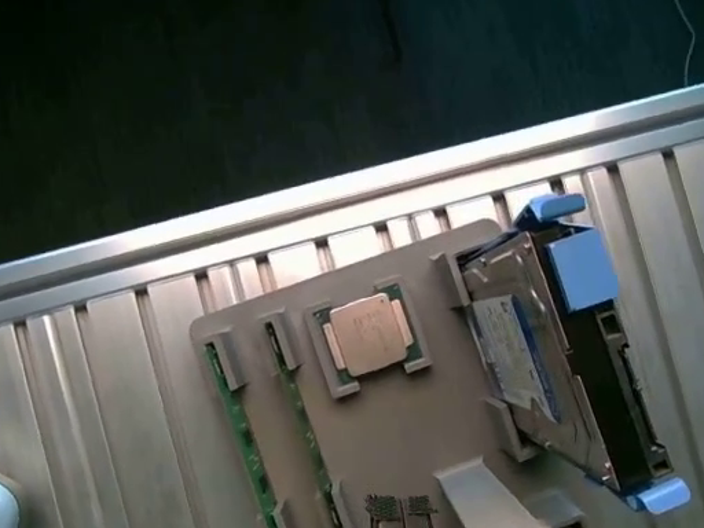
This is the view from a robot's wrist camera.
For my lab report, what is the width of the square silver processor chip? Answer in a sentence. For the square silver processor chip, the width is 1.7 inches.
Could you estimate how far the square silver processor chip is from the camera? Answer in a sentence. Seen from the camera, the square silver processor chip lies at a depth of 12.9 inches.
